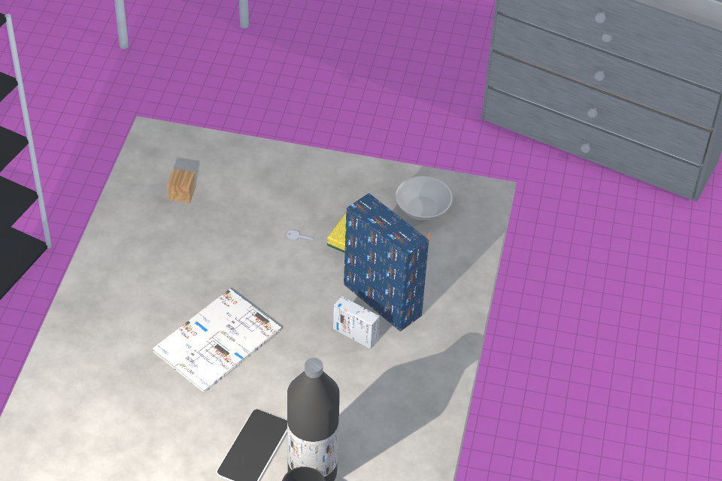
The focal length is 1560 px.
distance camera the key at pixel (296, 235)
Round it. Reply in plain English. It's 3.1m away.
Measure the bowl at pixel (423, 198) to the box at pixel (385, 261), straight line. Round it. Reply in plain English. Straight line: 0.4m.
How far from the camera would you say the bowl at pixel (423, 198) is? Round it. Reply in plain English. Around 3.2m.
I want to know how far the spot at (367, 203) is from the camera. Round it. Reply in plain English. Maybe 2.9m.
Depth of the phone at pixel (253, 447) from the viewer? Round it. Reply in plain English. About 2.8m from the camera.
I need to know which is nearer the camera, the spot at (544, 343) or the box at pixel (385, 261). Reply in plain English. That's the box at pixel (385, 261).
